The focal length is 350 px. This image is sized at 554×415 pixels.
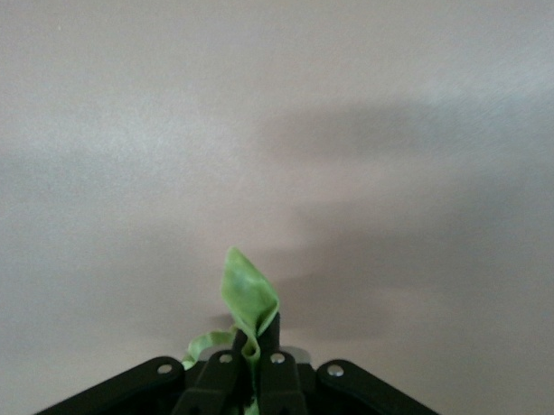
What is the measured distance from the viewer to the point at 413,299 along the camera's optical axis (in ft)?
0.726

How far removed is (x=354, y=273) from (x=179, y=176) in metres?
0.124

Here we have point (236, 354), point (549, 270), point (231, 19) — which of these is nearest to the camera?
point (236, 354)

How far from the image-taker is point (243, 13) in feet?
0.633

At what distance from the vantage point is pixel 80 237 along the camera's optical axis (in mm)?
222

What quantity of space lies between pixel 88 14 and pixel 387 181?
195 mm

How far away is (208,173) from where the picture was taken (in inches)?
8.31

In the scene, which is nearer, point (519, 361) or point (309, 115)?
point (309, 115)

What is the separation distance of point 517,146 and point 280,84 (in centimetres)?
14.2

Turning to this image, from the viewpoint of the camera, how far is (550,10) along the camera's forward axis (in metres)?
0.187

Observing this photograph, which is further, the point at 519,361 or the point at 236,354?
the point at 519,361

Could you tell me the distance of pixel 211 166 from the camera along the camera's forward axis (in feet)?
0.689

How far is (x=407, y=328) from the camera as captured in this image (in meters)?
0.225

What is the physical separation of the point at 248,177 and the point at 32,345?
7.45 inches

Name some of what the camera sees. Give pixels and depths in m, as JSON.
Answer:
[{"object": "green lettuce", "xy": [249, 297], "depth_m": 0.135}]

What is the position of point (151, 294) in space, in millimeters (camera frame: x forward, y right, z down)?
(228, -82, 57)

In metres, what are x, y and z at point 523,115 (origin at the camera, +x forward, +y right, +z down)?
(0.197, 0.142, -0.053)

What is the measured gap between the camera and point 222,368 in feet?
0.369
